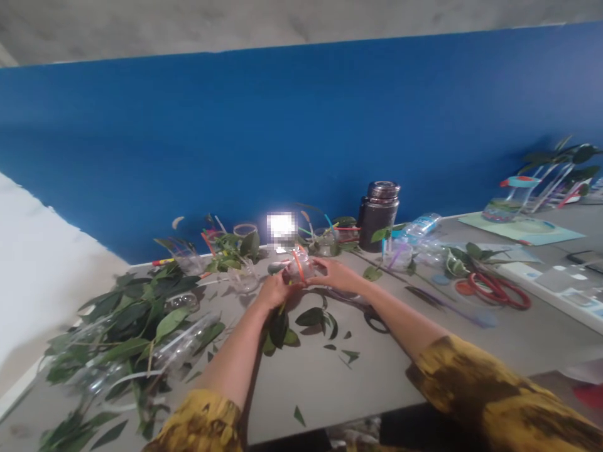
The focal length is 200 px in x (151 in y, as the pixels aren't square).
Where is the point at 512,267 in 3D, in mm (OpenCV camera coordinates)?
(494, 129, 482)

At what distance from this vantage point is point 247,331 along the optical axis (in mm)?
336

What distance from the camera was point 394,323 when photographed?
0.348m

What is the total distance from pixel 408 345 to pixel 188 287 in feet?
1.526

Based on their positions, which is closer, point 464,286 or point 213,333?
point 213,333

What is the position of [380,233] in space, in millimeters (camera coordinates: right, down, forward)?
(196, 27, 503)

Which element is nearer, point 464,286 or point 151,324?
point 151,324

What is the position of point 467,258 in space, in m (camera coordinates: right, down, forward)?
(0.444, 0.118, 0.549)

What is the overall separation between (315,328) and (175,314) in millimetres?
275

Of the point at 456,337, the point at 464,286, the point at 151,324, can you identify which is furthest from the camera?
the point at 464,286

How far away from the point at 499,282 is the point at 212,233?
72.5 cm

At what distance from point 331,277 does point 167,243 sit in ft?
1.431

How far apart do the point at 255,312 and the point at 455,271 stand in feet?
1.532

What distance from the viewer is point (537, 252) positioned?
1.839ft

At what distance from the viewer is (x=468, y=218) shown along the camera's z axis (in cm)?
74.2

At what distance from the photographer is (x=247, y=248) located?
0.444m

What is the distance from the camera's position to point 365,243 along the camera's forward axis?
0.598m

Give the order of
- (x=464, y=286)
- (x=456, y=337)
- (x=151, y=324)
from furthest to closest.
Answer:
(x=464, y=286) > (x=151, y=324) > (x=456, y=337)

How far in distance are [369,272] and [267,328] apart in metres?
0.296

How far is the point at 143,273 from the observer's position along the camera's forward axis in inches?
22.87

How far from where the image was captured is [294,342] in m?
0.369

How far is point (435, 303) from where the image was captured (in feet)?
1.419
